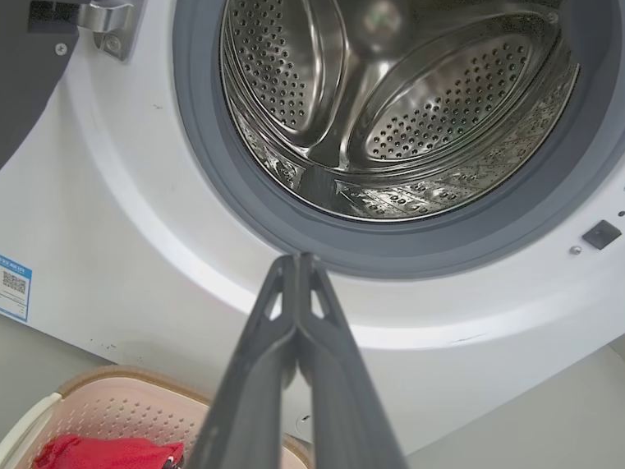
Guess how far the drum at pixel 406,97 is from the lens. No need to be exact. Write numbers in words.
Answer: sixty-eight centimetres
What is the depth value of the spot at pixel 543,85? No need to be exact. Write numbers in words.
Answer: sixty-three centimetres
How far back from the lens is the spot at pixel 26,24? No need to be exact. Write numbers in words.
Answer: twenty-two centimetres
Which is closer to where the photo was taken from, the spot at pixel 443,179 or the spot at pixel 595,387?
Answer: the spot at pixel 443,179
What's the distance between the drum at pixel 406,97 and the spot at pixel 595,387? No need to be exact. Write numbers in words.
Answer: one hundred two centimetres
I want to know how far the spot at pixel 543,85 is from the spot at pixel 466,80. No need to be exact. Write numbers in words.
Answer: twelve centimetres
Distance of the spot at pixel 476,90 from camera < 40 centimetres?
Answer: no
